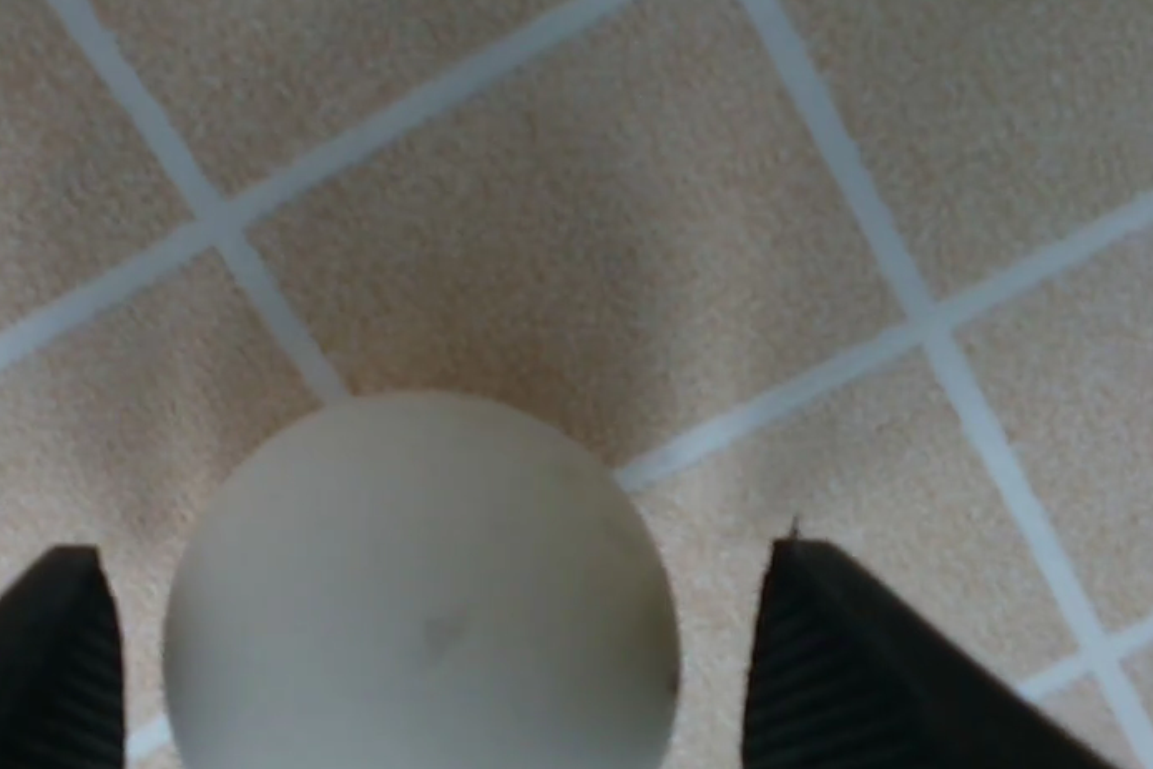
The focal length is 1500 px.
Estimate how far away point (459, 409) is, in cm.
10.8
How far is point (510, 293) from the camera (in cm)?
12.5
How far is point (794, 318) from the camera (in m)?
0.126
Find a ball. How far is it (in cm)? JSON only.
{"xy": [426, 640], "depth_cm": 9.5}
